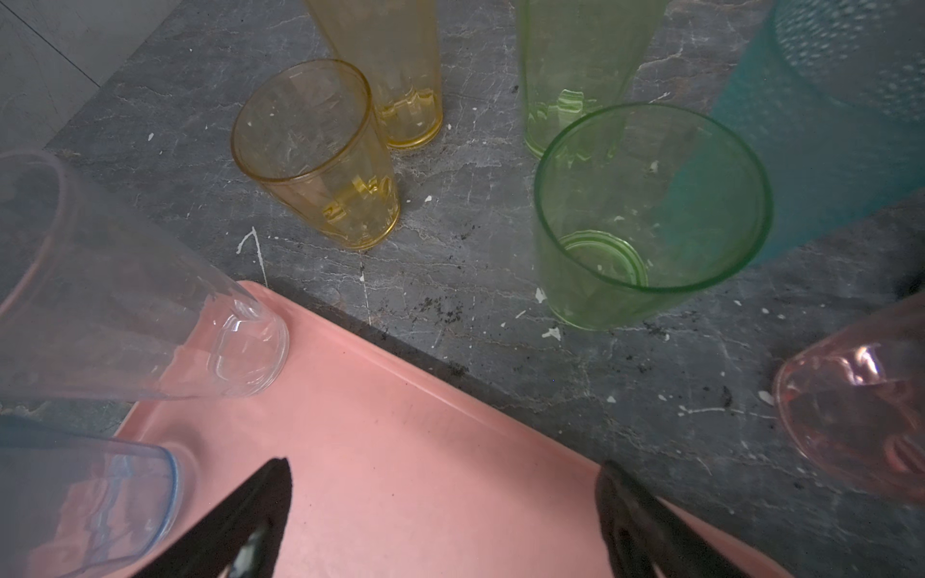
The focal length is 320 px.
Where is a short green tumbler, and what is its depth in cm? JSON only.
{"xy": [656, 225], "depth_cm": 18.0}
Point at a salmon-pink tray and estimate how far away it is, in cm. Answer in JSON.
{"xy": [431, 488], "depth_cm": 18.2}
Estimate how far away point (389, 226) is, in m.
0.243
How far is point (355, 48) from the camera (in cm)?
19.7
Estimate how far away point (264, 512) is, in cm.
8.0
